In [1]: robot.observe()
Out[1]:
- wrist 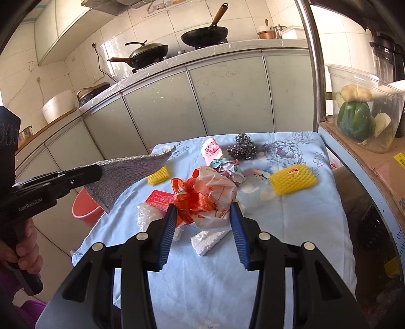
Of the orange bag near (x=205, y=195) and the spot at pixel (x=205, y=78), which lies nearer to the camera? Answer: the orange bag near (x=205, y=195)
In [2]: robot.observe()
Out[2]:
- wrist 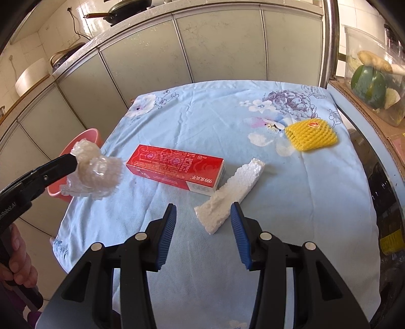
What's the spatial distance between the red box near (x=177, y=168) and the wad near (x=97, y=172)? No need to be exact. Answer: 10 cm
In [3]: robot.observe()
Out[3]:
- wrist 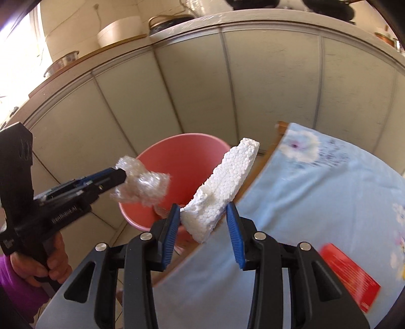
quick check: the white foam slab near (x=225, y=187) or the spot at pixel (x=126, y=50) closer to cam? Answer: the white foam slab near (x=225, y=187)
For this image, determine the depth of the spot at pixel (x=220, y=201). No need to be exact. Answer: 12 cm
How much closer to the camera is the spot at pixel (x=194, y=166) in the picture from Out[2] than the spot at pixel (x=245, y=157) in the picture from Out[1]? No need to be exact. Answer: 15 cm
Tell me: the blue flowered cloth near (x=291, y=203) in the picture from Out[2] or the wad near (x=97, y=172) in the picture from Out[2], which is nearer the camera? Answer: the wad
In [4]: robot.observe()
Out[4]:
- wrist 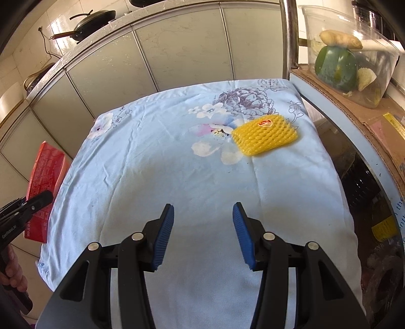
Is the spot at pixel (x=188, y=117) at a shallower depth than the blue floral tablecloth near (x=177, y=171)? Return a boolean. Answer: false
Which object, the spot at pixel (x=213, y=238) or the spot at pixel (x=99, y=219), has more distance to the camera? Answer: the spot at pixel (x=99, y=219)
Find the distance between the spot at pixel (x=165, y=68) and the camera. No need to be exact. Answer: 61 cm
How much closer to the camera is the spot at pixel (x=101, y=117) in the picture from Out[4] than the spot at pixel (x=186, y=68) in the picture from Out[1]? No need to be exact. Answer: 31 cm
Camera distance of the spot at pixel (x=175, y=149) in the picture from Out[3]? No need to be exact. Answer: 35 cm
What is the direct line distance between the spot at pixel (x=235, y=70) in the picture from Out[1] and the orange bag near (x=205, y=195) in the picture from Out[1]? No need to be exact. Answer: 75 cm
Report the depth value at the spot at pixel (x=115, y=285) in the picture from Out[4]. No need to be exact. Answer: 12 cm
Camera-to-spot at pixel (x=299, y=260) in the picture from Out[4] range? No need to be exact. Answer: 6 cm
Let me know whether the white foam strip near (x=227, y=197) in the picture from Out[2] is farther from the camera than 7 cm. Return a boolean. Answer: true
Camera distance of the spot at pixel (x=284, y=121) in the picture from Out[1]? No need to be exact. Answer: 80 cm
